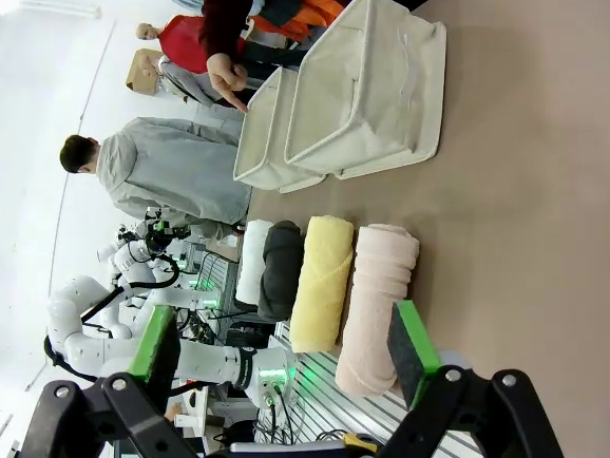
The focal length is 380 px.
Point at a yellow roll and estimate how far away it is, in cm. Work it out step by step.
Pixel: (328, 252)
Endpoints: (310, 351), (334, 217)
Apparent span = √((334 − 310)² + (351 − 217)²) = 136 px
Physical span ≈ 21.8 cm
Depth = focal length × physical span ÷ apparent span = 380 × 21.8 ÷ 136 = 60.9 cm
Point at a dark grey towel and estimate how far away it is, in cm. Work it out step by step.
Pixel: (284, 246)
Endpoints: (277, 321), (286, 220)
Apparent span = √((286 − 277)² + (321 − 220)²) = 101 px
Physical span ≈ 21.3 cm
Depth = focal length × physical span ÷ apparent span = 380 × 21.3 ÷ 101 = 80.1 cm
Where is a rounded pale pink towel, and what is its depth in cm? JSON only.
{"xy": [387, 251], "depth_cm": 44.9}
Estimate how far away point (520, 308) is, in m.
0.32
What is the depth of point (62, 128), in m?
4.27
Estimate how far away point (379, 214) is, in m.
0.58
